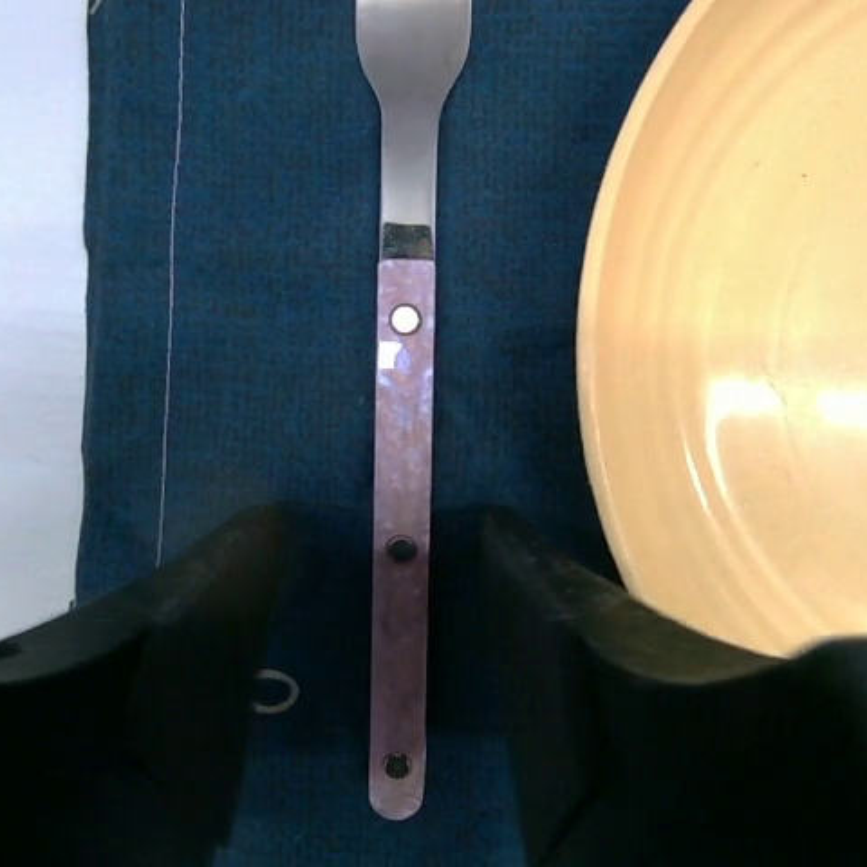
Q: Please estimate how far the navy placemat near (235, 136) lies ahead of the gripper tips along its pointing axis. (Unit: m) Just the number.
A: 0.062
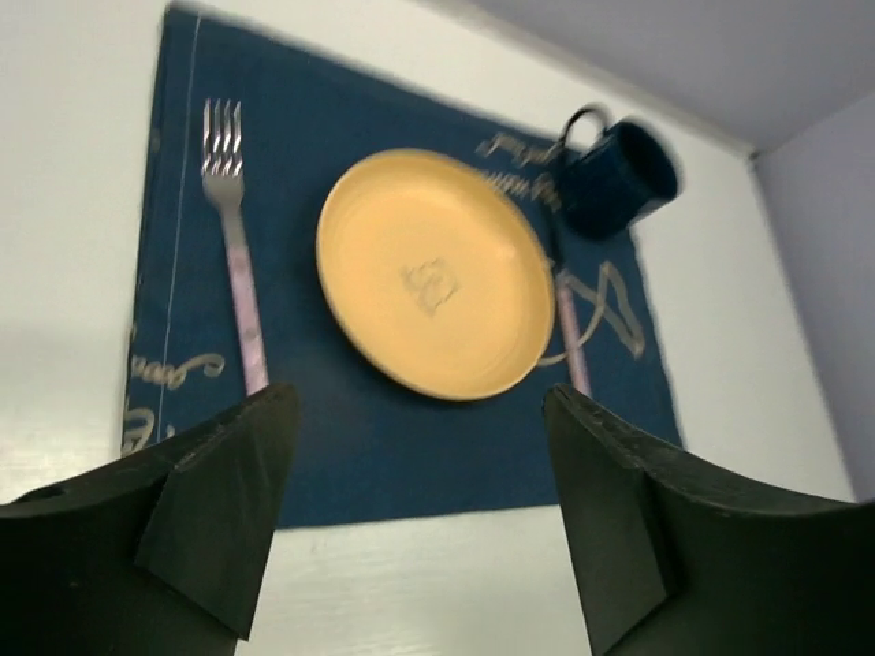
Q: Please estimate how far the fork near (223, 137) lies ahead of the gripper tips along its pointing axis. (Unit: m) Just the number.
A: 0.255
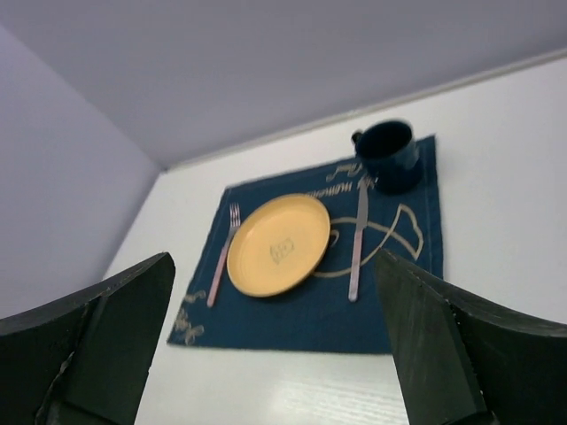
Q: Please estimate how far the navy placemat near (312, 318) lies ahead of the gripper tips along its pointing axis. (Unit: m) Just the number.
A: 0.125
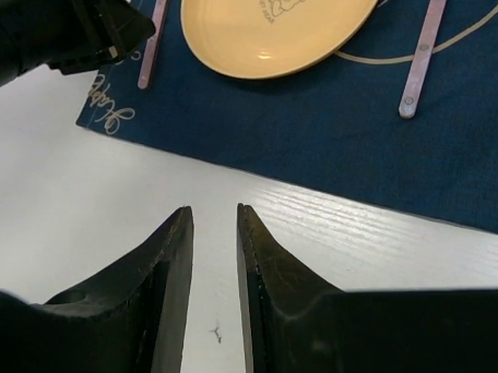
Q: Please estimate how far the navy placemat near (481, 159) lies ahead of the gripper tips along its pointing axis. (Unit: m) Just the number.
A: 0.108
